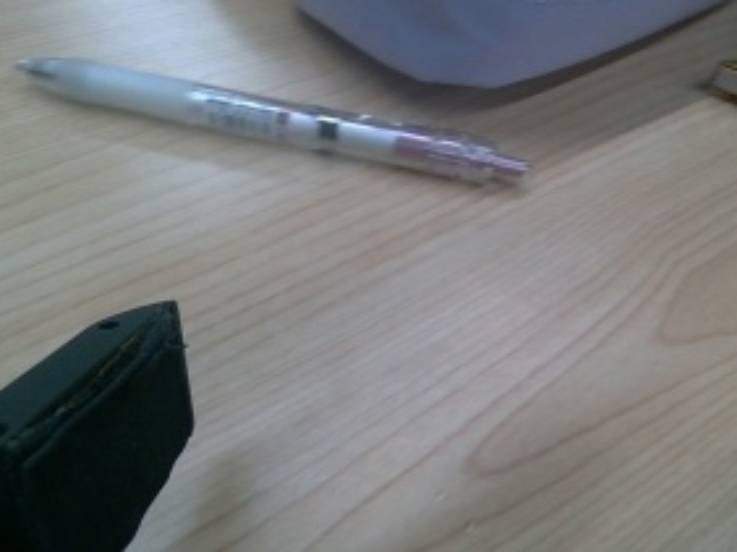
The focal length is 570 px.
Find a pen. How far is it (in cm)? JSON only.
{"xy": [273, 119], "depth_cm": 15.4}
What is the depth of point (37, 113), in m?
0.158
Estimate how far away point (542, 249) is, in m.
0.148
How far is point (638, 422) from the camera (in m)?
0.123
